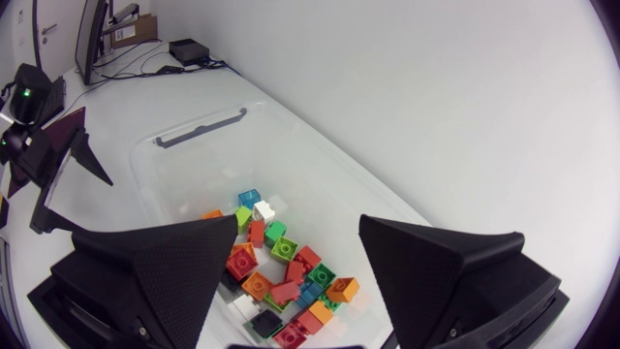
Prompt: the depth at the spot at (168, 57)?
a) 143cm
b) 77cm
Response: b

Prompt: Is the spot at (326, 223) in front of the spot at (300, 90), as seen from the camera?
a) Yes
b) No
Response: a

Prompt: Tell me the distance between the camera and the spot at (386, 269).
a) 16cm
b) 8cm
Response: b

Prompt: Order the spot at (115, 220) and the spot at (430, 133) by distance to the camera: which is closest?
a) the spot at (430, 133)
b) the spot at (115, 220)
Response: b

